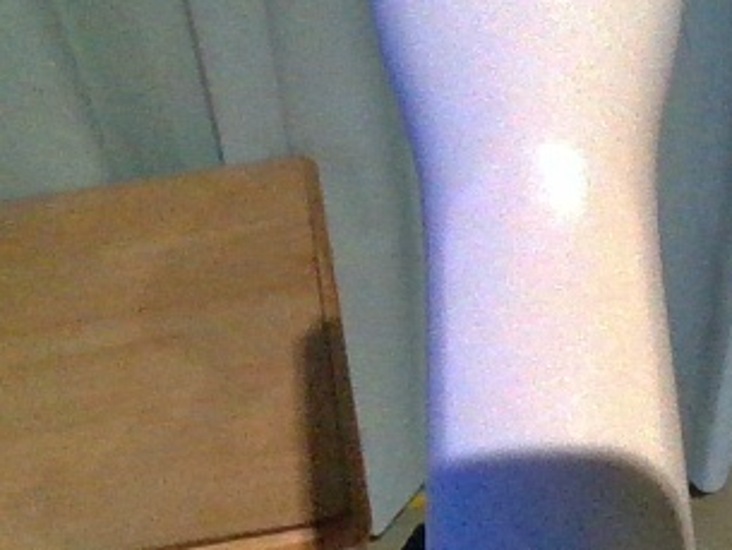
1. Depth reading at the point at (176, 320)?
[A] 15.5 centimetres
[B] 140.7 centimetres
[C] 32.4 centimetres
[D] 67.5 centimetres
[D] 67.5 centimetres
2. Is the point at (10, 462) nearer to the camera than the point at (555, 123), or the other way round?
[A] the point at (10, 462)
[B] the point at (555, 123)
[B] the point at (555, 123)
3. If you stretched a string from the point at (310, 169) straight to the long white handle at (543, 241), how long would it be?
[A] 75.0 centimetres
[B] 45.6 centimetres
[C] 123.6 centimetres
[A] 75.0 centimetres
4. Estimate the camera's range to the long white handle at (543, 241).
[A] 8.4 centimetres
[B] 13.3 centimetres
[A] 8.4 centimetres
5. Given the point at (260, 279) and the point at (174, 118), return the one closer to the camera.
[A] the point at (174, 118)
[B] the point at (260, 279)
[B] the point at (260, 279)
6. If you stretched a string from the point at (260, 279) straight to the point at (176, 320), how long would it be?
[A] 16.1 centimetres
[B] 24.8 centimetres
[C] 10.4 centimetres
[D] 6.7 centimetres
[D] 6.7 centimetres
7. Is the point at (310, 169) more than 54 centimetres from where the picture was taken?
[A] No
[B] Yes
[B] Yes
